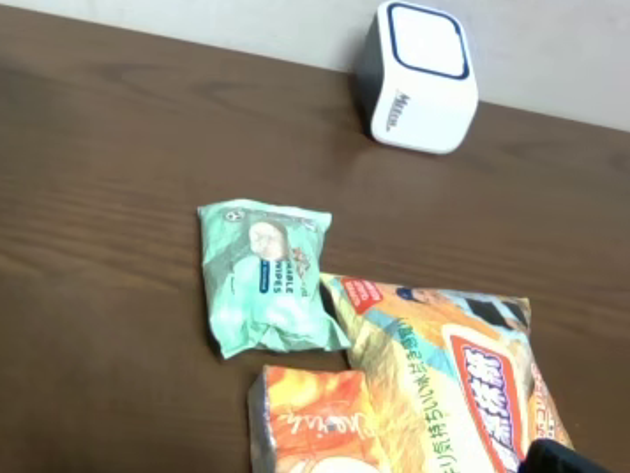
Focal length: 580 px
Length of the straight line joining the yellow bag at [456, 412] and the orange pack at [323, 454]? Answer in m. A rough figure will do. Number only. 0.06
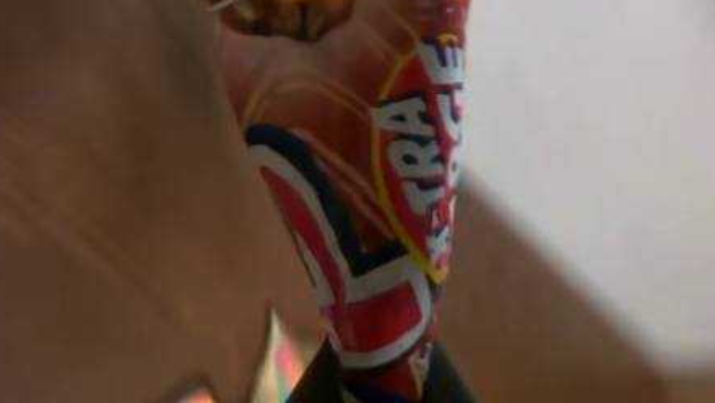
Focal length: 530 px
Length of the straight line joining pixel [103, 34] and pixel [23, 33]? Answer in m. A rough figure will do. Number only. 0.06
